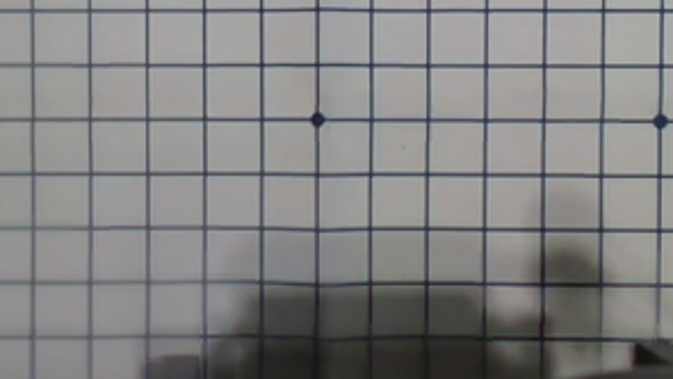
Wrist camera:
the spot at pixel [201, 334] depth ... 43.1 centimetres
the spot at pixel [270, 44] depth ... 42.3 centimetres
the spot at pixel [19, 142] depth ... 41.6 centimetres
the spot at pixel [382, 259] depth ... 43.6 centimetres
the spot at pixel [1, 69] depth ... 41.2 centimetres
